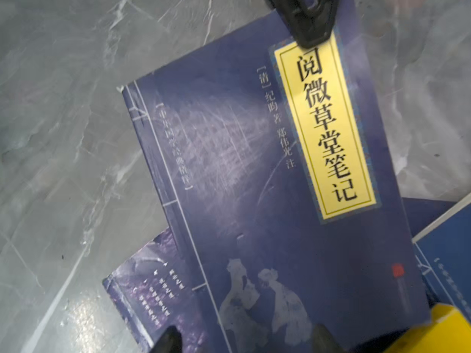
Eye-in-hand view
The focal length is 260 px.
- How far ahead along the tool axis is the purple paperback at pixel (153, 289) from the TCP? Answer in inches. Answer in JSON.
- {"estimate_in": 2.6}
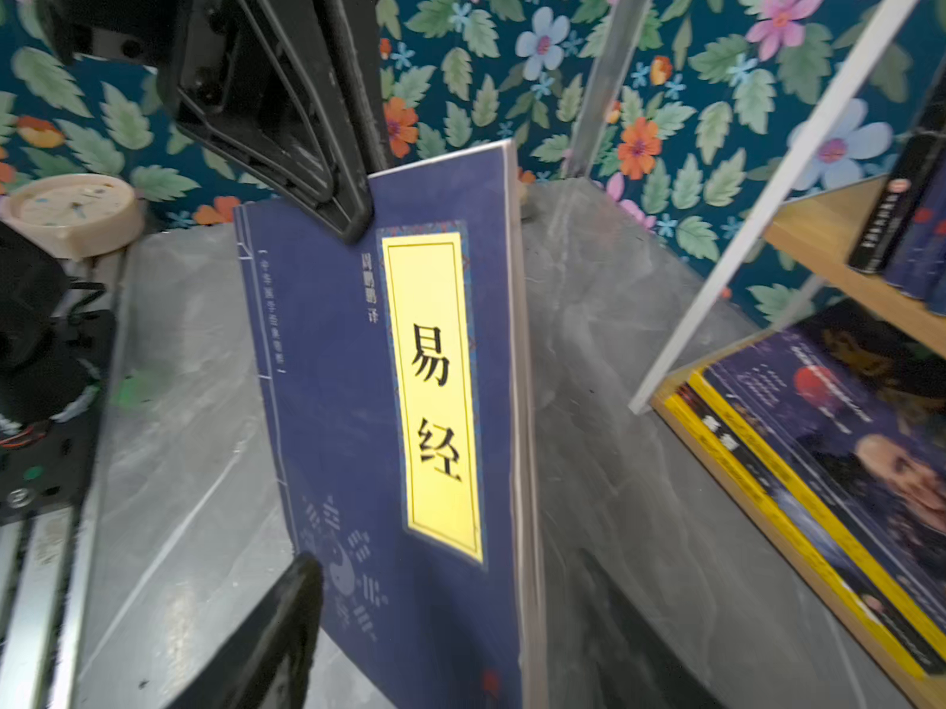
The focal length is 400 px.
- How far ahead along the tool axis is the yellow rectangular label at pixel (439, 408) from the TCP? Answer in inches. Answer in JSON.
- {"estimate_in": 1.2}
